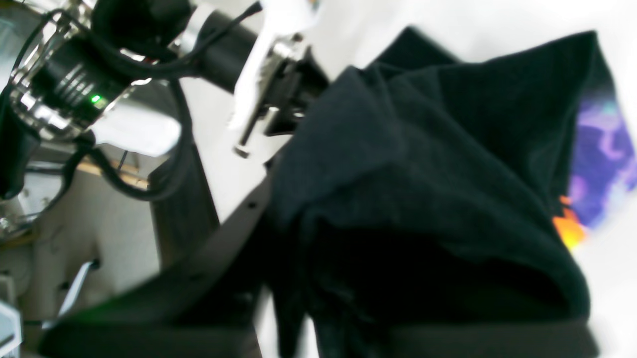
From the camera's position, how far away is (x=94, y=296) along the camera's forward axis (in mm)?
1739

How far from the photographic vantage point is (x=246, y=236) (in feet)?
0.23

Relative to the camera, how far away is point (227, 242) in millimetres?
69

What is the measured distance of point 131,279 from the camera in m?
1.61

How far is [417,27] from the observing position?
291mm

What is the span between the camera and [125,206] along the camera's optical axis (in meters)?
1.78

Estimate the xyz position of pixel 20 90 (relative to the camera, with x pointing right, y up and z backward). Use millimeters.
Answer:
(-216, 64, -193)

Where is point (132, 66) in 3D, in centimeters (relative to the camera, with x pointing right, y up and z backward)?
(-14.0, 8.5, -20.3)

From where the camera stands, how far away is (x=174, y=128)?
967 millimetres

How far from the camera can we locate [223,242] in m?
0.07

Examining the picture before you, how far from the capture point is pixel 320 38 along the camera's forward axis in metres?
0.35

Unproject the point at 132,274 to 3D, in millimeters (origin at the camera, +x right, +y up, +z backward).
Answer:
(-1118, -570, -1621)
